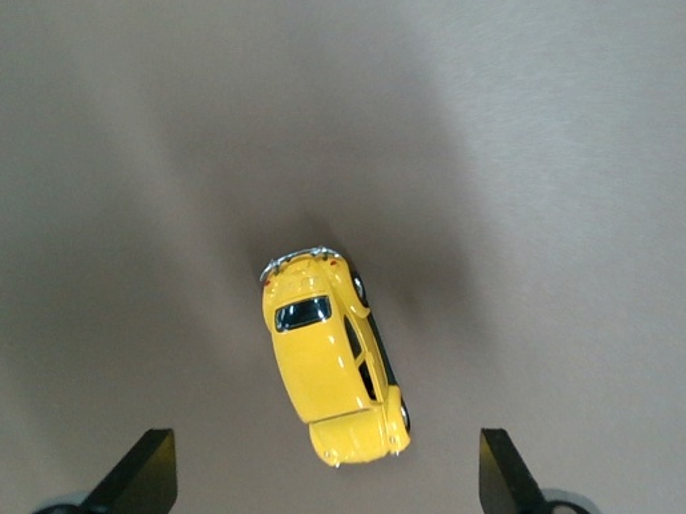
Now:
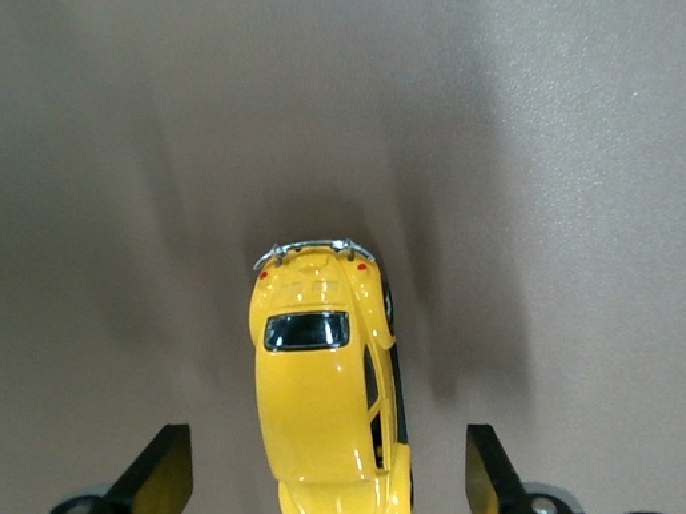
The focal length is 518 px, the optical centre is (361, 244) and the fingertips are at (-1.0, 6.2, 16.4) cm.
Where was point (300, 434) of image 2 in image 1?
[312, 387]
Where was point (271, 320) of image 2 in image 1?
[277, 311]
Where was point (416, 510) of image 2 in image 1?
[413, 432]
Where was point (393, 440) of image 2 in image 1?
[383, 381]
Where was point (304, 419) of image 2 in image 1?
[313, 374]
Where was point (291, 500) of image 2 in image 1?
[318, 438]
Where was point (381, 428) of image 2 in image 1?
[369, 371]
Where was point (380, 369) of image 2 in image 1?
[359, 331]
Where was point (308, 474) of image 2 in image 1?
[324, 414]
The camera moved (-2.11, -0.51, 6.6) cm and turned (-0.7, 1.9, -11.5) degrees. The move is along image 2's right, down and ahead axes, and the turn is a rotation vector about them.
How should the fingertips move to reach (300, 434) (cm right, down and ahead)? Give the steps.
Match in image 1: (312, 387)
Lens distortion: small
Without the rotation = (312, 387) rotated by (0.7, -1.9, 11.5) degrees = (268, 367)
Disparity in y = 367 - 434 = -67 px
Pixels from centre = 367 - 244 = 123 px
Depth = (focal length × move down - pixels from centre × move ahead) / disparity = (518 × (-0.51) - 123 × 6.6) / (-67) = (-264.18 - 811.8) / (-67) = -1075.98 / (-67) = 16.1 cm
Right of the camera = (x - centre x) × depth / focal length = (300 - 361) × 16.1 / 518 = -1.9 cm
Down from the camera = (y - centre y) × depth / focal length = (434 - 244) × 16.1 / 518 = 5.9 cm
From the fingertips = (right, down, depth) - fingertips = (-1.9, 5.9, 16.1) - (-1.0, 6.2, 16.4) = (-0.9, -0.3, -0.3) cm
If I closed now, would that point be between the fingertips? yes
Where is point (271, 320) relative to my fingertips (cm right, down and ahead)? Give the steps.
Match in image 1: (277, 311)
Lens distortion: small
Without the rotation = (277, 311) rotated by (0.7, -1.9, 11.5) degrees = (248, 285)
Disparity in y = 285 - 320 = -35 px
Pixels from centre = 285 - 244 = 41 px
Depth = (focal length × move down - pixels from centre × move ahead) / disparity = (518 × (-0.51) - 41 × 6.6) / (-35) = (-264.18 - 270.6) / (-35) = -534.78 / (-35) = 15.3 cm
Right of the camera = (x - centre x) × depth / focal length = (271 - 361) × 15.3 / 518 = -2.7 cm
Down from the camera = (y - centre y) × depth / focal length = (320 - 244) × 15.3 / 518 = 2.2 cm
From the fingertips = (right, down, depth) - fingertips = (-2.7, 2.2, 15.3) - (-1.0, 6.2, 16.4) = (-1.7, -4.0, -1.1) cm
If I closed now, would that point be between the fingertips? no
